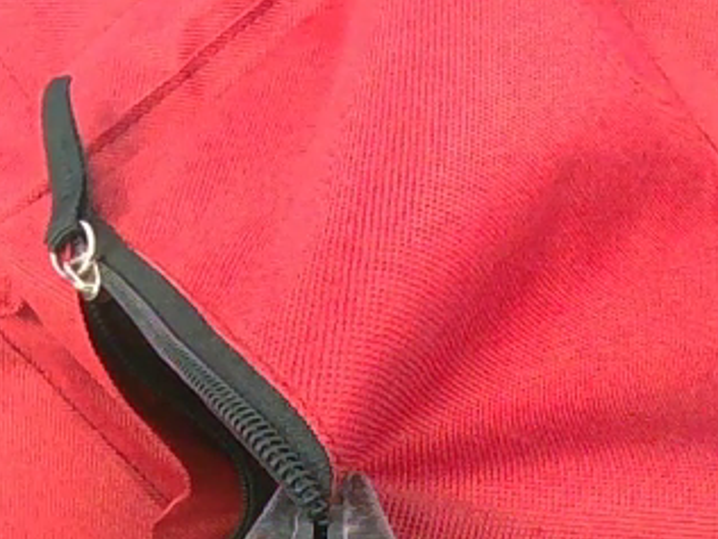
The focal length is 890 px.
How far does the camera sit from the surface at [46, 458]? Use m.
0.210 m
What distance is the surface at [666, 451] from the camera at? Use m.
0.177 m
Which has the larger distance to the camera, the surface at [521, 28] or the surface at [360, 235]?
The surface at [521, 28]
